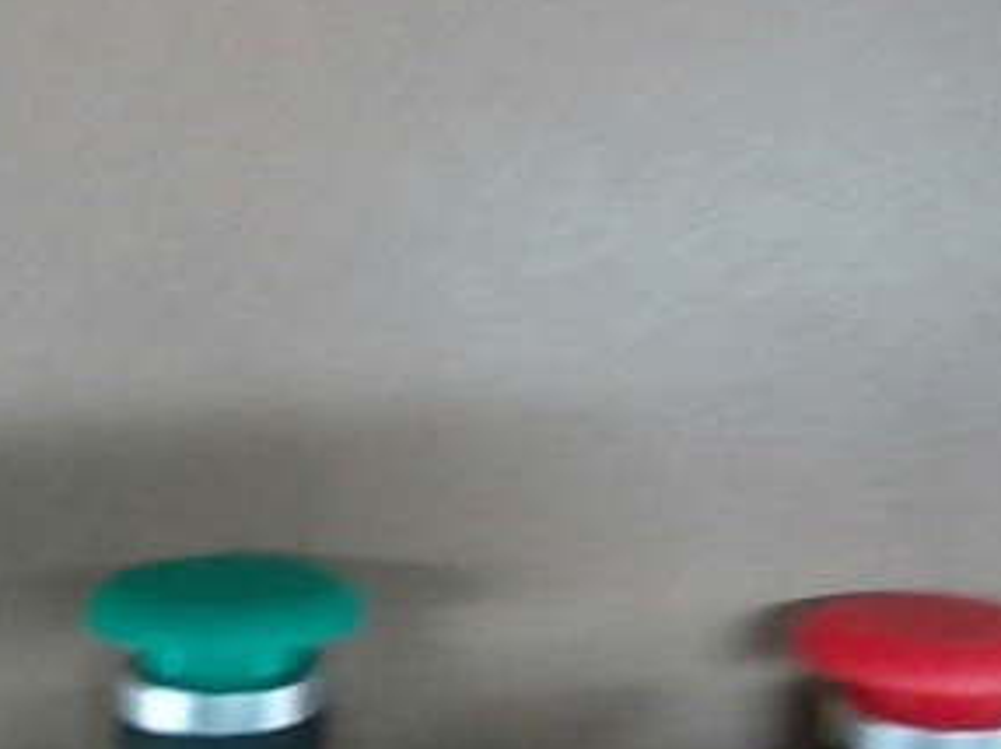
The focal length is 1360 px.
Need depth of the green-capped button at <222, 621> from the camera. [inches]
7.1 in
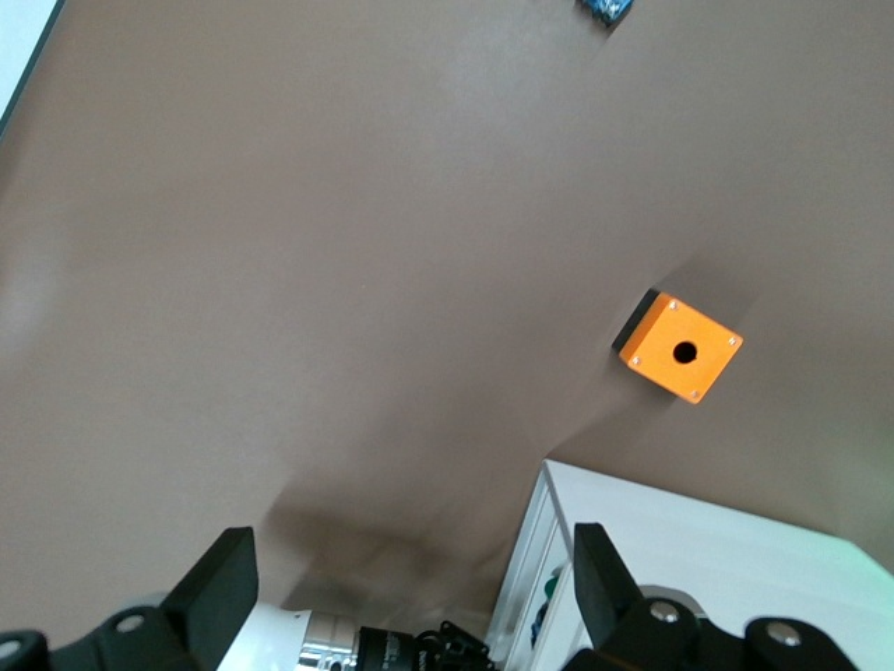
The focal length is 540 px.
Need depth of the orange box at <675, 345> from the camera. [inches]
19.2 in
